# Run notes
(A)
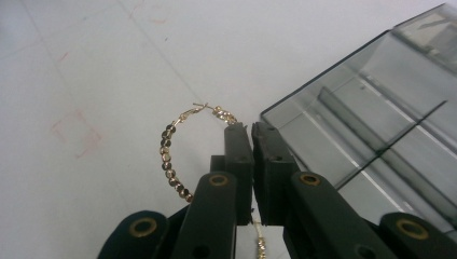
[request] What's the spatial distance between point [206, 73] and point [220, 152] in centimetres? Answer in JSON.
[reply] {"answer_cm": 7.9}
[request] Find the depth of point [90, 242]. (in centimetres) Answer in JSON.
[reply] {"answer_cm": 16.0}
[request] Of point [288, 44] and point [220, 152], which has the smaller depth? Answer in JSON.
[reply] {"answer": "point [220, 152]"}
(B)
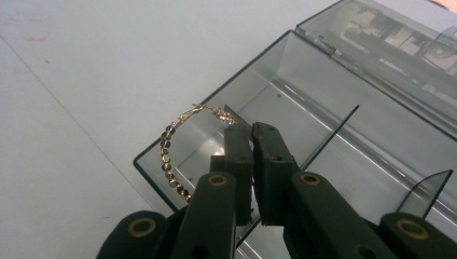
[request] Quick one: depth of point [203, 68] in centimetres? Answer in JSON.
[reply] {"answer_cm": 19.0}
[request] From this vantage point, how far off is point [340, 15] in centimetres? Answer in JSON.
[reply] {"answer_cm": 21.5}
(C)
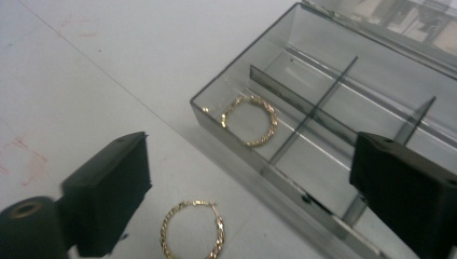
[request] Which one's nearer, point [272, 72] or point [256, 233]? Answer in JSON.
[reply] {"answer": "point [256, 233]"}
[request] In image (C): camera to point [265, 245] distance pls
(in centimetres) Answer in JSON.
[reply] {"answer_cm": 15.2}
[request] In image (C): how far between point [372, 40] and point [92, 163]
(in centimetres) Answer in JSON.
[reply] {"answer_cm": 18.8}
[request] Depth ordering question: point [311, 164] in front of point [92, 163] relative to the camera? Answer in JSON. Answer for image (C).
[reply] {"answer": false}
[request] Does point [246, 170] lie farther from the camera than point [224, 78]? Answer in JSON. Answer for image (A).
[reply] {"answer": false}
